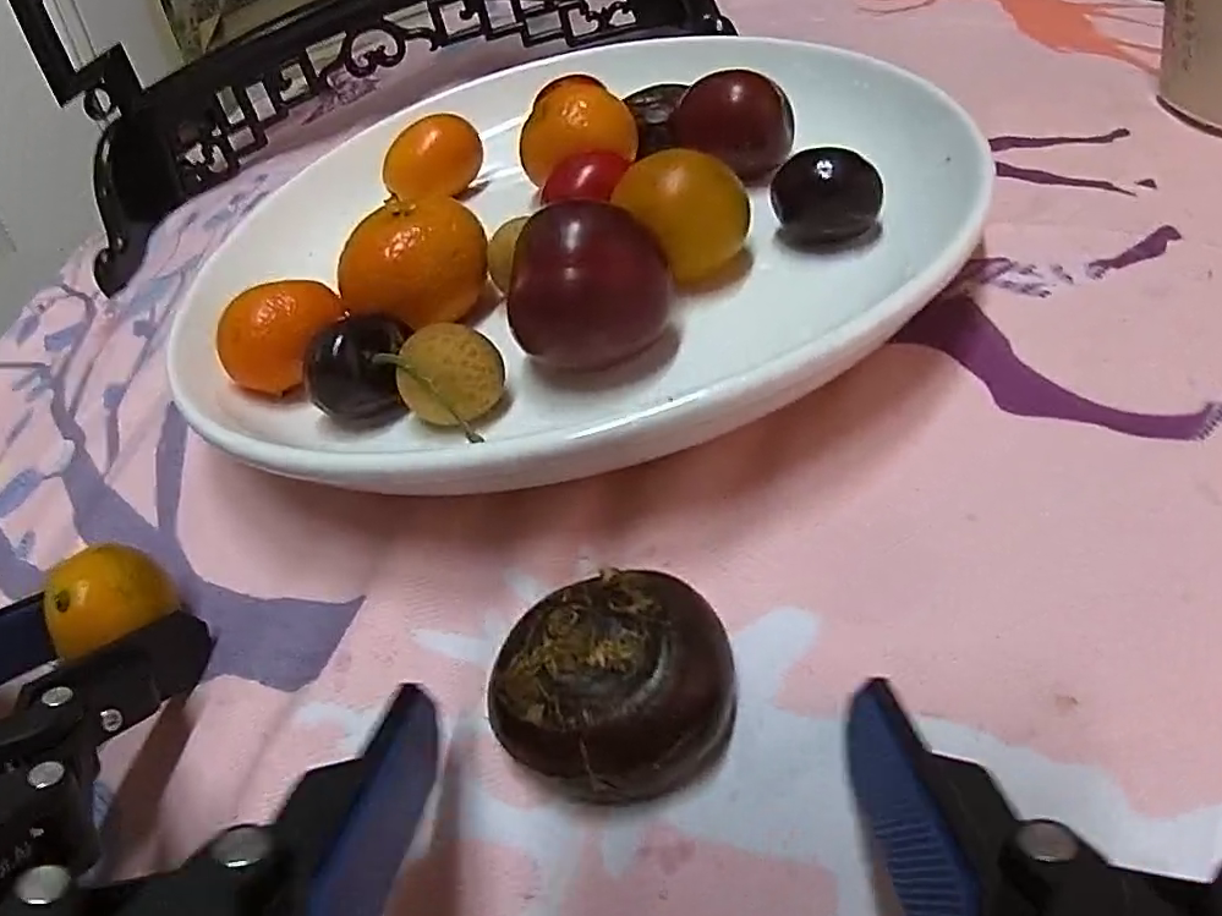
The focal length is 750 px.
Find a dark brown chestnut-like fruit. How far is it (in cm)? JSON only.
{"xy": [613, 689], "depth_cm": 11.1}
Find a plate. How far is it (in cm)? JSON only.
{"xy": [628, 424], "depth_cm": 12.5}
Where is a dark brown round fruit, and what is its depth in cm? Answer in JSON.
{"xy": [735, 115], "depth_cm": 21.3}
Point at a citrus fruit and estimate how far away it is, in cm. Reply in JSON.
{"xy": [267, 330], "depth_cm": 18.2}
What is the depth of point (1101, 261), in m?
0.18
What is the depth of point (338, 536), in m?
0.17
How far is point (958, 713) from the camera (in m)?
0.12
